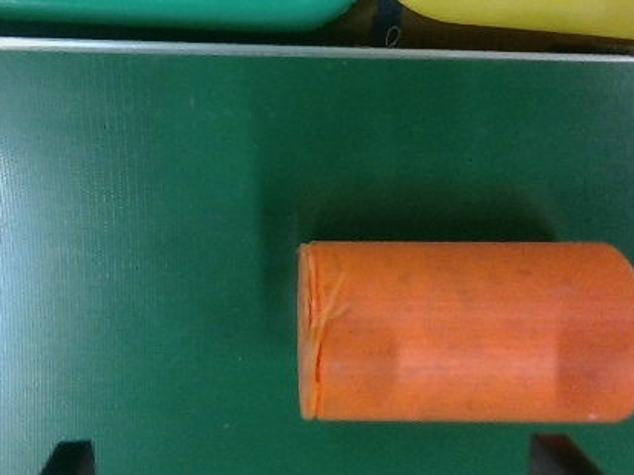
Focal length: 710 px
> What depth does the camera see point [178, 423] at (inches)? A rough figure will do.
Roughly 8 in.
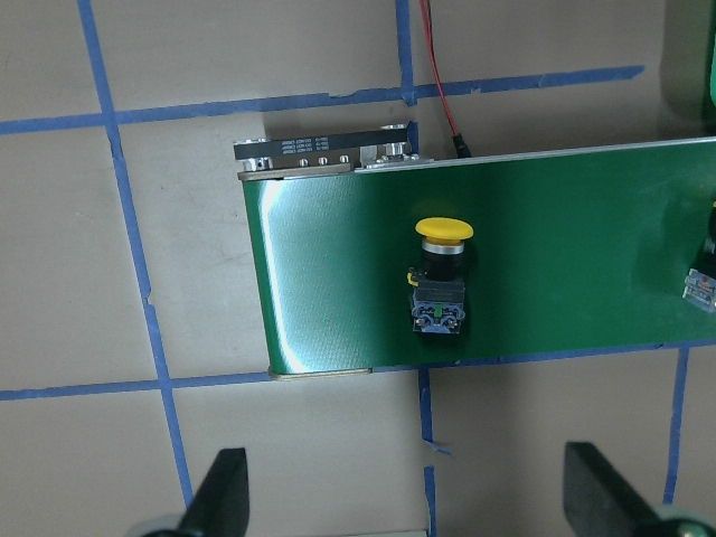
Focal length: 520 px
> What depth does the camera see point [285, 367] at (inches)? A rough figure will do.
Roughly 16 in.
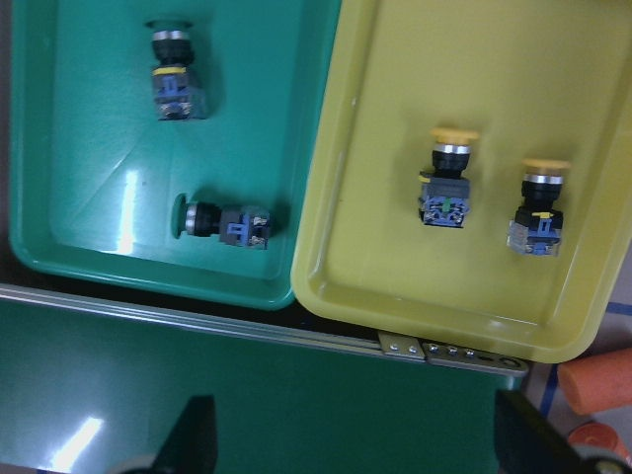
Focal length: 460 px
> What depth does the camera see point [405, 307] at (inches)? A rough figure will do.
Roughly 16 in.
